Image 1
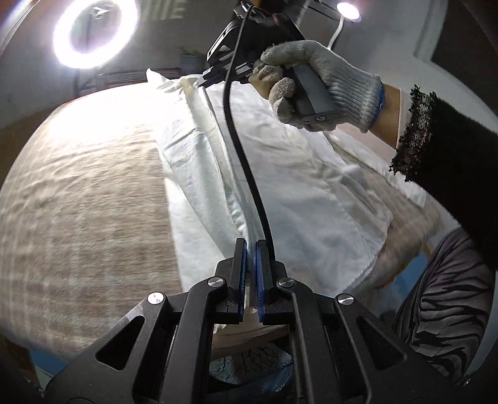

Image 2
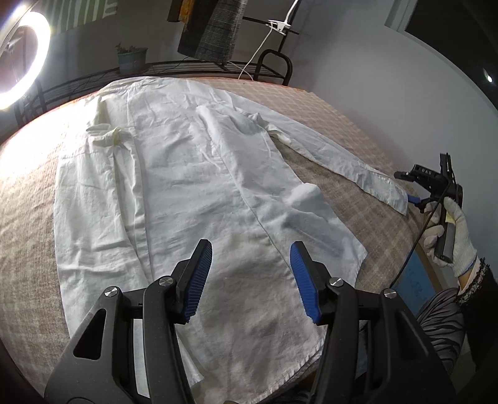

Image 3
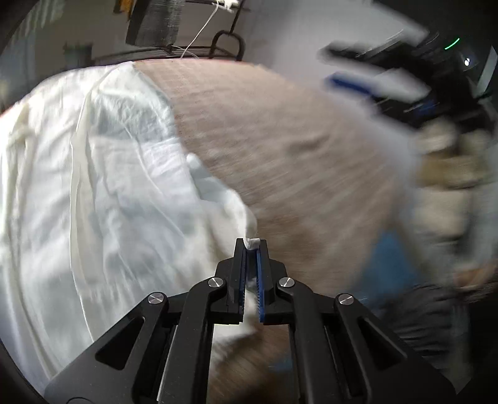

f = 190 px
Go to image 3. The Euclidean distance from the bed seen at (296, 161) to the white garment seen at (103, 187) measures 22.6 centimeters.
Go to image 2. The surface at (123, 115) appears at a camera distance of 26.6 centimeters.
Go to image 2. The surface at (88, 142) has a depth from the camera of 19.9 centimeters.
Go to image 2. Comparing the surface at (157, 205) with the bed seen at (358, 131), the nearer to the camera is the surface at (157, 205).
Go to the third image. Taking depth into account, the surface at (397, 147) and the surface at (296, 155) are 81.0 centimeters apart.
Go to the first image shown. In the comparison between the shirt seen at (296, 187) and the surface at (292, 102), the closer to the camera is the surface at (292, 102).
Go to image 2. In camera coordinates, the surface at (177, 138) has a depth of 26.1 centimeters.
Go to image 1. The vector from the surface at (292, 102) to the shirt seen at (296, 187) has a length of 12.9 centimeters.
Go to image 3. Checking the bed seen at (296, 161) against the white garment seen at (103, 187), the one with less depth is the white garment.
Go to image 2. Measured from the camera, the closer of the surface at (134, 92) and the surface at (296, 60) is the surface at (134, 92).
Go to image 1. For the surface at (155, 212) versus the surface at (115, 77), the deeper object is the surface at (115, 77).
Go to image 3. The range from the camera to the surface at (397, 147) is 69.9 centimeters.
